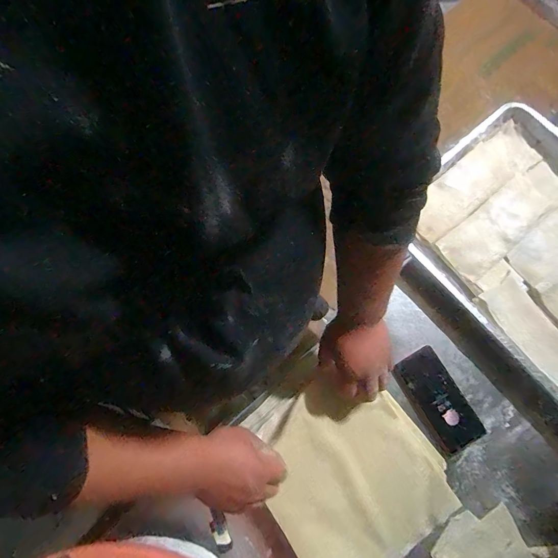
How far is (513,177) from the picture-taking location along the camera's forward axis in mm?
643

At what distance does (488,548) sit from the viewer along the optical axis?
0.52m

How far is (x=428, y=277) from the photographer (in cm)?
58.2

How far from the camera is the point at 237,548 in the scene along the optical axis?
504 mm

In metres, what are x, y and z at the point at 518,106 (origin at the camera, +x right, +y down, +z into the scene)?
(0.461, -0.331, 0.657)

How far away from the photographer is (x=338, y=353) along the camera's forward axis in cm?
47.3

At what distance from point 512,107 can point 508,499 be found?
27.29 inches

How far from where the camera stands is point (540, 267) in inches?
23.81

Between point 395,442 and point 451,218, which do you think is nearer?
point 395,442

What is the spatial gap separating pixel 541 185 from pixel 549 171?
44 millimetres

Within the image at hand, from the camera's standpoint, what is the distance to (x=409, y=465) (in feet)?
1.72

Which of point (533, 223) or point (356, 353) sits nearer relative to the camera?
point (356, 353)

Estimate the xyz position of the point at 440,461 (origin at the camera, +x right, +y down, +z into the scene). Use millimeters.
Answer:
(252, 285, 535)

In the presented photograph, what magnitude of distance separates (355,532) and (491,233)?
538mm

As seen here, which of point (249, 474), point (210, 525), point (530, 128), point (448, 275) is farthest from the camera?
point (530, 128)

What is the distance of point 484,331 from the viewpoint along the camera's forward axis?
0.56m

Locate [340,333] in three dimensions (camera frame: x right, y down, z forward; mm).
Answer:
(85, 74, 468)

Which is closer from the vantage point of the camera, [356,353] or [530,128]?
[356,353]

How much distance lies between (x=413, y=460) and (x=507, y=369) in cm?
21.5

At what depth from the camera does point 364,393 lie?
48.5cm

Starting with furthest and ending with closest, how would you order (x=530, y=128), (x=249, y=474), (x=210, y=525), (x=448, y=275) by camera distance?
(x=530, y=128)
(x=448, y=275)
(x=210, y=525)
(x=249, y=474)

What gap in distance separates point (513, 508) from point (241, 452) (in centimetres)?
44.7

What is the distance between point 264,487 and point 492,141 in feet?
2.34
